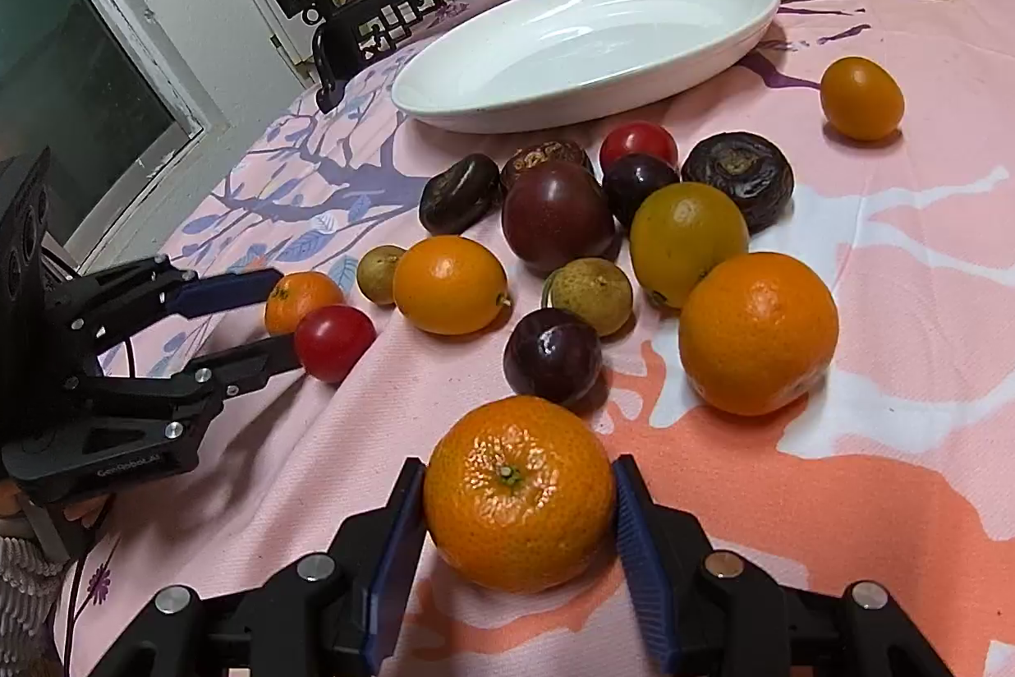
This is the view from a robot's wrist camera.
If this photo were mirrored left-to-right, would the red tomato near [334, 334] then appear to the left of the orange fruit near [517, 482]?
no

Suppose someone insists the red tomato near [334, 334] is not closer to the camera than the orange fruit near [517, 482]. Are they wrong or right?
right

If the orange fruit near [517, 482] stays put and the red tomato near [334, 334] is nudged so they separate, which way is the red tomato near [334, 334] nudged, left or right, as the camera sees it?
left

